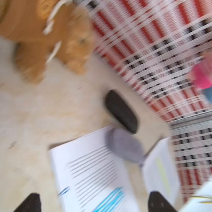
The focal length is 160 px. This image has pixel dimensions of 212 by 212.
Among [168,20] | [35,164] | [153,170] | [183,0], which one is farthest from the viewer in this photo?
[153,170]

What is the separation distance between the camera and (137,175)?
47.1 centimetres

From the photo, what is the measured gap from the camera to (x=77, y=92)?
0.375 m

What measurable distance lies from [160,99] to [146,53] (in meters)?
0.284

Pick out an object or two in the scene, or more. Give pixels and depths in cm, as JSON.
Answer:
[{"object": "yellowish paperclip", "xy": [205, 199], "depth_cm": 26.6}]

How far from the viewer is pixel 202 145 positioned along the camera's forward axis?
83.2 centimetres

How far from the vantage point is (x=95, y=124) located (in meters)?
0.391

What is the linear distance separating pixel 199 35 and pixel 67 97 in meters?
0.428

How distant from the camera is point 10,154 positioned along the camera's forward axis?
0.218 metres

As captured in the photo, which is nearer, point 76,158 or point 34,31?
point 34,31

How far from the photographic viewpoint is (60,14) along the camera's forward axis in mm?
270

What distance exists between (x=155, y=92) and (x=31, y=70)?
1.945 ft

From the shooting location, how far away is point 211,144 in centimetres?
81.1

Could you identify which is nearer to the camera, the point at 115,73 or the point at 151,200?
the point at 151,200

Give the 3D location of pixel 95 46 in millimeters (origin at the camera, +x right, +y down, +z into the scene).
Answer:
(-37, -185, 538)

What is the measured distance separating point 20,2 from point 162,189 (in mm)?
623

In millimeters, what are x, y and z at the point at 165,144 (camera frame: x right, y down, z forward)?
(258, 160, 730)

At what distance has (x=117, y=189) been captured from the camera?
382 mm
